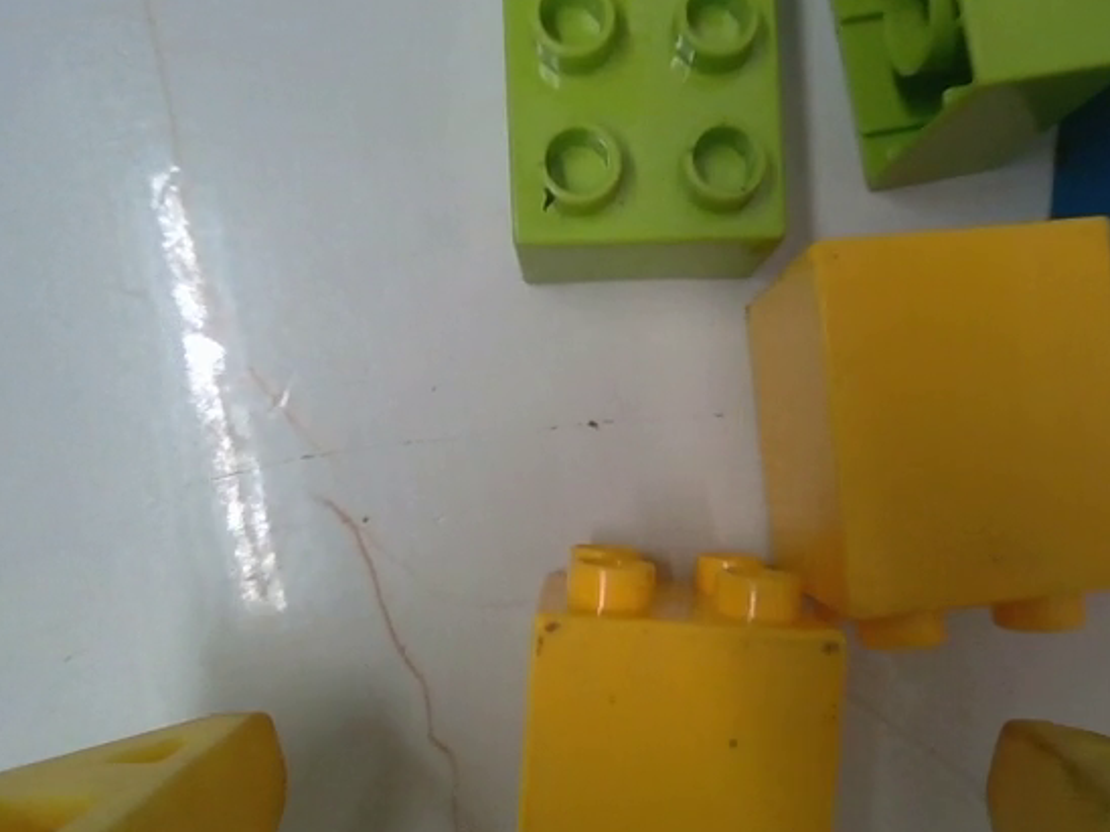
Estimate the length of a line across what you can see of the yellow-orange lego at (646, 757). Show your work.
Physical size ≈ 3.1 cm
Edges: (526, 748), (835, 773)
Size in pixels = sqrt((835 - 526)^2 + (773 - 748)^2) = 310 px
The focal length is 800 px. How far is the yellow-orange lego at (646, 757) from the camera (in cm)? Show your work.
Distance from the camera = focal length * physical size / size in pixels = 800 * 3.1 / 310 = 8.0 cm
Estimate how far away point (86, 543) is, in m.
0.105
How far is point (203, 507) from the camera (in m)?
0.106
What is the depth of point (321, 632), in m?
0.107
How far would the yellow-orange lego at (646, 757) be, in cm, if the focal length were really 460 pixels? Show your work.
Distance from the camera = focal length * physical size / size in pixels = 460 * 3.1 / 310 = 4.6 cm
